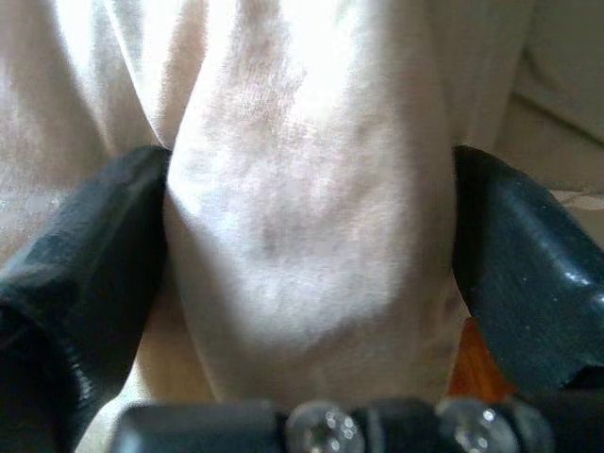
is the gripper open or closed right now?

it looks open, with a wide gap between its two fingers.

For the log: distance between the surface at column 153, row 16 and the spot at column 302, row 189? Use centimetres.

4.6

Quick sanity check: the surface at column 155, row 253 more than 20 centimeters out from the camera? Answer yes or no.

No.

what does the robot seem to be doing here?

handling some cloth

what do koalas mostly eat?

koalas mostly eat eucalyptus leaves.

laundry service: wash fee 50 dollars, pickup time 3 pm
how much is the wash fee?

the wash fee is 50 dollars.

depth of the spot at column 302, row 189
Use centimetres.

6.7

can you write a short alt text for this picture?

a close-up of pale beige fabric between two dark gripper fingers.

Depth to the surface at column 153, row 16, please. Use centimetres.

7.5

